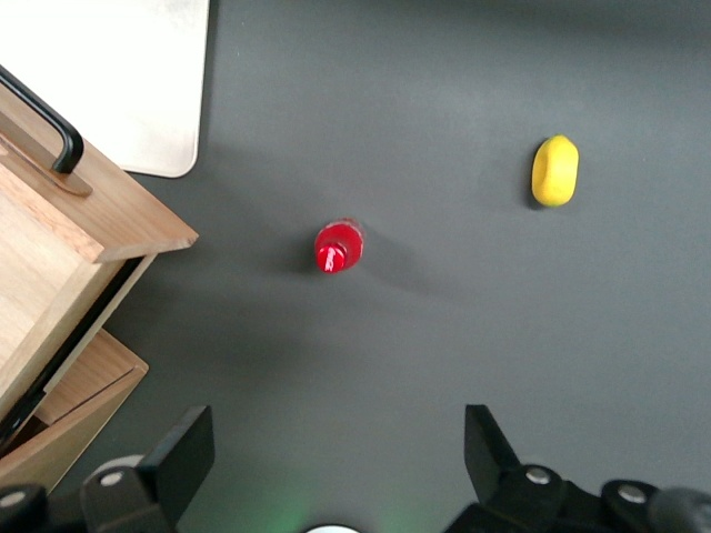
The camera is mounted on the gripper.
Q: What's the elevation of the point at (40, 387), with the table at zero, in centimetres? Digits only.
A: 24.9
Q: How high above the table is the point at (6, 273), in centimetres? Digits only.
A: 21.3
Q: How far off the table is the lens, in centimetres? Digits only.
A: 57.4
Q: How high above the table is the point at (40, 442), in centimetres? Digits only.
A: 20.5
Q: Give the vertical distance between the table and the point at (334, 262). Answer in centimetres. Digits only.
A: 18.9
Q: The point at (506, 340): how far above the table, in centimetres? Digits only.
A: 0.0
